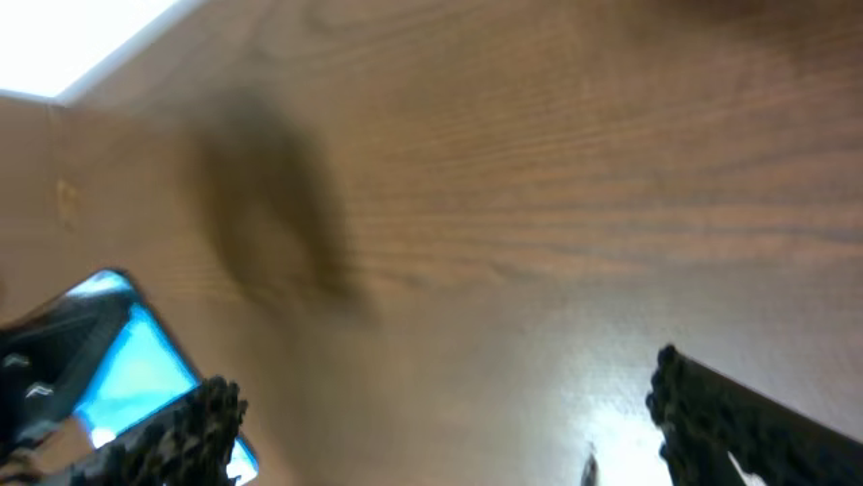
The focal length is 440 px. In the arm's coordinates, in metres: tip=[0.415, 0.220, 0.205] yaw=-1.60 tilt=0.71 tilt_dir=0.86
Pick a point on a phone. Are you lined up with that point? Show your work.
Phone: pixel (149, 373)
Where the gripper would land, going straight down: (617, 296)
Gap right in the picture ≈ -0.242 m
Gap up in the picture ≈ -0.051 m
Picture right, in the arm's axes = (cos(yaw), sin(yaw)) = (cos(-1.60), sin(-1.60)) = (-0.029, -1.000)
Picture up, in the arm's axes = (-sin(yaw), cos(yaw)) = (1.000, -0.029)
Move = gap right × picture right + gap up × picture up = -0.242 × (-0.029, -1.000) + (-0.051) × (1.000, -0.029) = (-0.044, 0.243) m
New position = tip + move = (0.415, 0.220) + (-0.044, 0.243) = (0.371, 0.463) m
Distance to move = √((-0.044)² + 0.243²) = 0.247 m
Lined up (within 0.02 m)? 0.247 ≥ 0.02, so no
